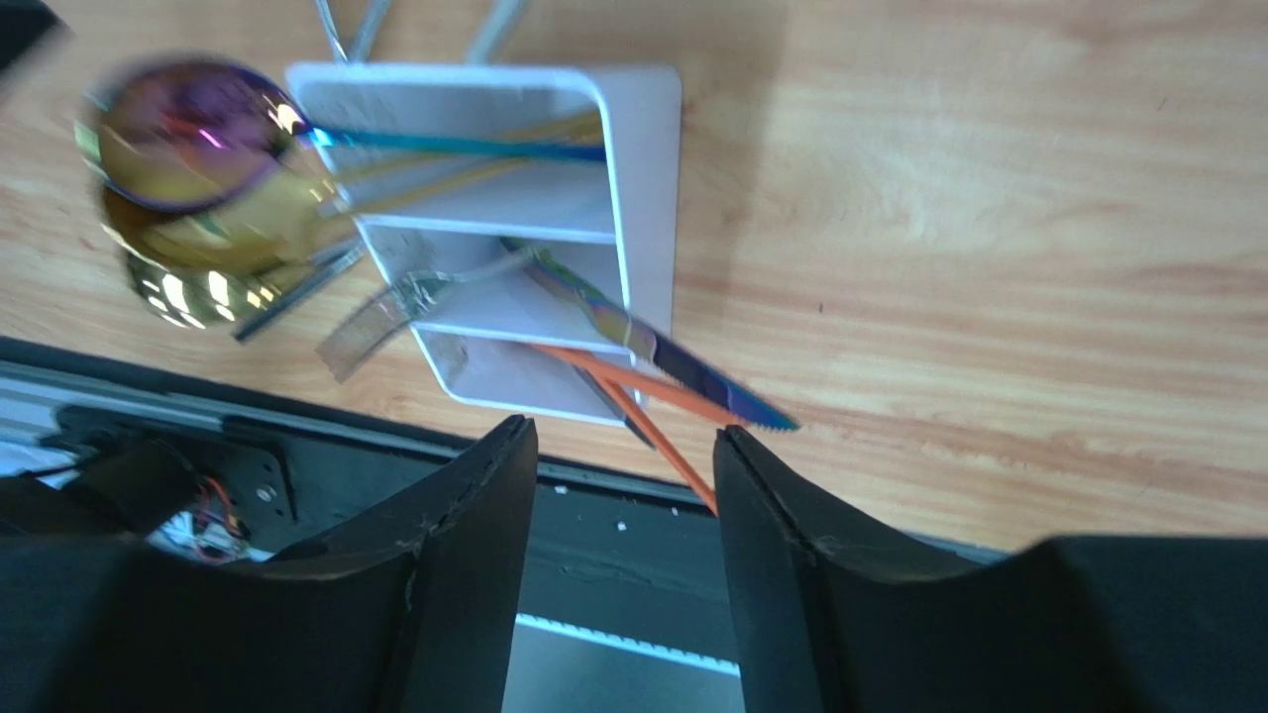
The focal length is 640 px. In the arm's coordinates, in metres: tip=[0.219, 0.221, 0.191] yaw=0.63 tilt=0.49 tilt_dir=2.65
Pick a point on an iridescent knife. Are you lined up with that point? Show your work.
Iridescent knife: at (618, 325)
Where the gripper would land: (714, 232)
Error right in the picture ≈ -0.024 m
Error up in the picture ≈ -0.012 m
Picture right, in the arm's axes = (cos(yaw), sin(yaw)) = (cos(0.63), sin(0.63)) = (0.808, 0.589)
Picture up, in the arm's axes = (-sin(yaw), cos(yaw)) = (-0.589, 0.808)
Move = error right · picture right + error up · picture up = -0.024 · (0.808, 0.589) + (-0.012) · (-0.589, 0.808) = (-0.012, -0.024) m
Goal = tip + move = (0.219, 0.221) + (-0.012, -0.024) = (0.207, 0.197) m
Distance to move = √((-0.012)² + (-0.024)²) = 0.027 m
Lined up (within 0.02 m)? 0.027 ≥ 0.02, so no
